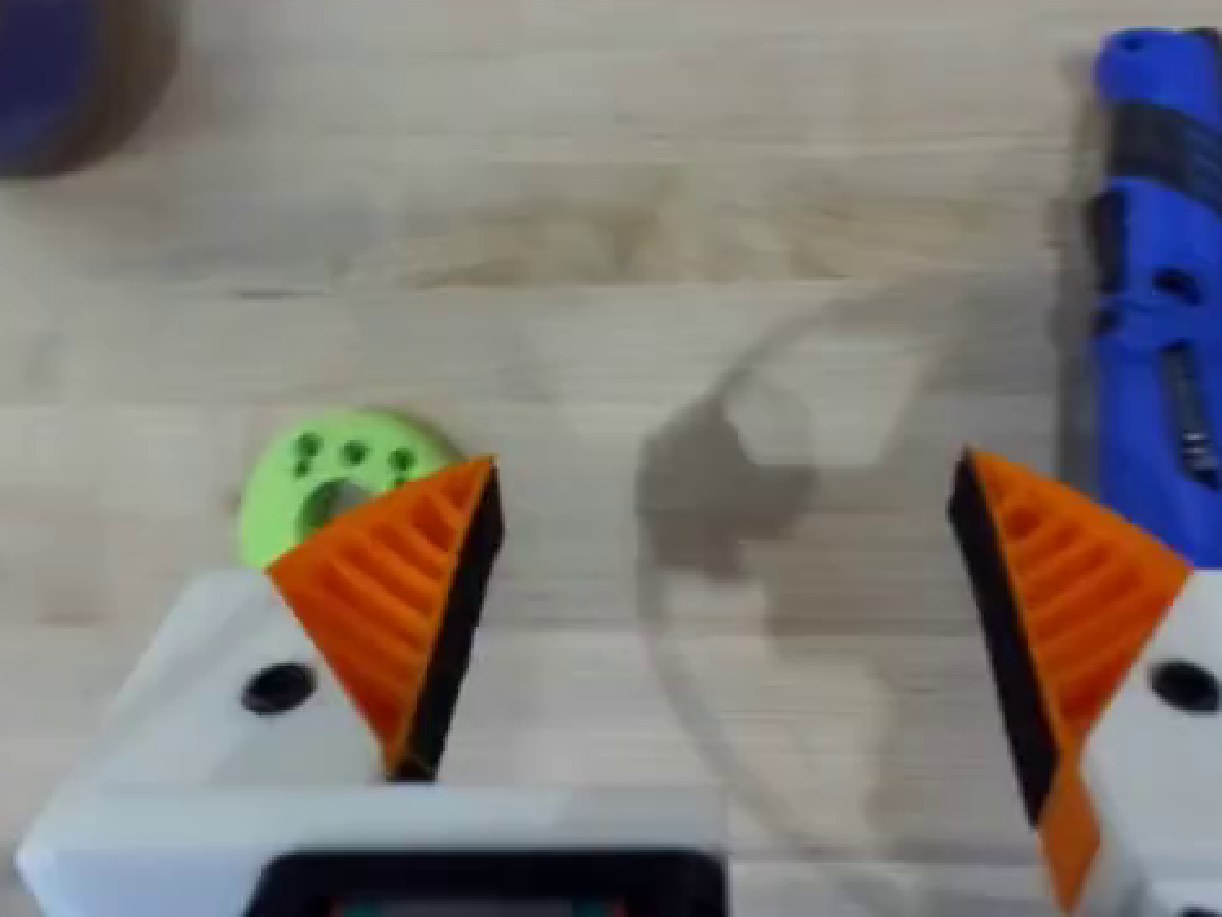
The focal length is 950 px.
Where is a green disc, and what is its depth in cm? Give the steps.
Location: (348, 454)
Edge pixels: (239, 519), (409, 425)
Size in pixels = sqrt((409 - 239)^2 + (519 - 425)^2) = 194 px
Real size ≈ 7.8 cm
Depth = focal length * real size / size in pixels = 950 * 7.8 / 194 = 38.2 cm
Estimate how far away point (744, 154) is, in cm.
36.9
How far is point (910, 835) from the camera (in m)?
0.37
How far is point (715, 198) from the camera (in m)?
0.37
